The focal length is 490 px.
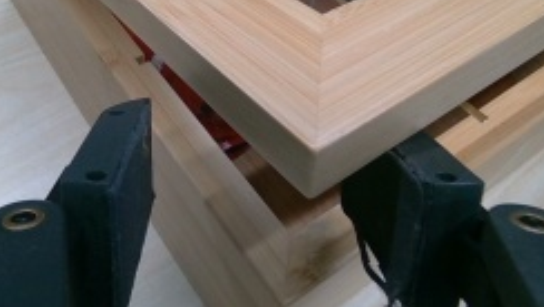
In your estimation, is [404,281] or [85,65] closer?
[404,281]

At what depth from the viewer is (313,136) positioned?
75 millimetres

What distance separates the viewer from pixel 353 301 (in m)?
0.187

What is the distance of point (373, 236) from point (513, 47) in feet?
0.148

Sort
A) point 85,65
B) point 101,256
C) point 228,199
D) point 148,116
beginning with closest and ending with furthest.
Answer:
point 101,256
point 148,116
point 228,199
point 85,65

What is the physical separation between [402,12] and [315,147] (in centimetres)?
3.9

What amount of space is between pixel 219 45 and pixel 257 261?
0.050m

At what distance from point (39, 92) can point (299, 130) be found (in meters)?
0.186

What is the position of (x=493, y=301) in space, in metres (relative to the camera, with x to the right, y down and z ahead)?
(0.030, 0.020, 0.072)

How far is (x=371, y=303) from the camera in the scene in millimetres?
188

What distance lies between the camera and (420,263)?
3.12 inches

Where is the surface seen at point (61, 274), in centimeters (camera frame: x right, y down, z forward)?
(-2.5, 1.5, 5.7)

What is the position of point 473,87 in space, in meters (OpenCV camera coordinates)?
(0.038, -0.013, 0.096)

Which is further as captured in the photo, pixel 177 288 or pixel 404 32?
pixel 177 288

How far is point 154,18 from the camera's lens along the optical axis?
9.2 centimetres

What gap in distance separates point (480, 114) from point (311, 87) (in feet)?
0.267

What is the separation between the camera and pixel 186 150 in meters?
0.124

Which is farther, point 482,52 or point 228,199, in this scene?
point 228,199

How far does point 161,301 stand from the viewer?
175 millimetres

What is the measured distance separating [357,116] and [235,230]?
49mm

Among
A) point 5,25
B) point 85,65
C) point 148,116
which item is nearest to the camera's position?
point 148,116

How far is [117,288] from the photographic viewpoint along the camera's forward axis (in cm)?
7.5

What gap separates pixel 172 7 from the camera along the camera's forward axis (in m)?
0.092
